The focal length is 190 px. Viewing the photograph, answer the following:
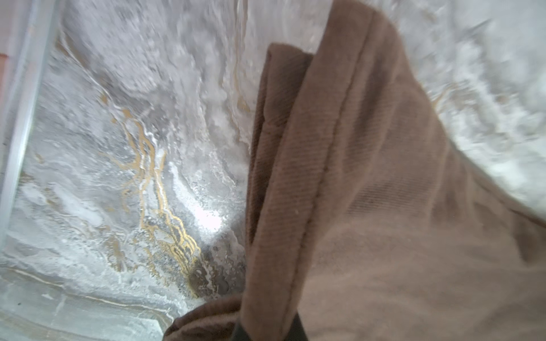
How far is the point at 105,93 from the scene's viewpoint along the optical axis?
124 mm

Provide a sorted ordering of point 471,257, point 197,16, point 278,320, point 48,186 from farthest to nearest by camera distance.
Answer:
point 471,257, point 48,186, point 197,16, point 278,320

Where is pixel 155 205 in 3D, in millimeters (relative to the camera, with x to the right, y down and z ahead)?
(-85, 21, 146)

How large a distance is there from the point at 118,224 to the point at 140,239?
0.063ft

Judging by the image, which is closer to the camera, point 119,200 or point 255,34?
point 255,34

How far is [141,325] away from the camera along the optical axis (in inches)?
6.90

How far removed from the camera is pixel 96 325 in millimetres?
173

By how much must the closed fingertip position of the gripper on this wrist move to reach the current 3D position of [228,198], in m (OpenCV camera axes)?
(-0.029, -0.035, 0.054)

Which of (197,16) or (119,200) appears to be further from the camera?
(119,200)

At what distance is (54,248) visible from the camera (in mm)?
150

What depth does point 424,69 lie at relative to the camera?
0.133 m

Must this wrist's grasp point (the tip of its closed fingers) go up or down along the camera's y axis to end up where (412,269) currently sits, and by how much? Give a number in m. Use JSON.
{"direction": "down", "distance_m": 0.019}

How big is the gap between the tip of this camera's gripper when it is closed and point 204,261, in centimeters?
8.7

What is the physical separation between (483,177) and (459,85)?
74mm

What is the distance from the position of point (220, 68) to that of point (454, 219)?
20.1 centimetres

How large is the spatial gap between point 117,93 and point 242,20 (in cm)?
9.1

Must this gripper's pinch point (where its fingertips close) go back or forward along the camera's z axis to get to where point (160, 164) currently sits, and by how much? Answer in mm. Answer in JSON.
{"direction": "forward", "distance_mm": 44}

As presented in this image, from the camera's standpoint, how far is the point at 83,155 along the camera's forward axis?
134 mm

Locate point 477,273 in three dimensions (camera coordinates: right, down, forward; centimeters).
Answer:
(18.1, 7.8, 16.4)

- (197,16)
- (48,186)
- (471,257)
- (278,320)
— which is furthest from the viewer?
(471,257)

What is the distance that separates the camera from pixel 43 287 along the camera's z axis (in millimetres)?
159

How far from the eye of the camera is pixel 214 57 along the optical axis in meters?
0.123

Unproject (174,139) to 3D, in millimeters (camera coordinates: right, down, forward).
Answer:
(-65, -24, 134)

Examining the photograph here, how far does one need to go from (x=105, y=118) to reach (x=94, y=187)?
0.048 meters

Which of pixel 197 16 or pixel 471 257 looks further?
pixel 471 257

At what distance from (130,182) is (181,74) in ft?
0.265

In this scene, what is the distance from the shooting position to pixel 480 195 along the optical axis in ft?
0.507
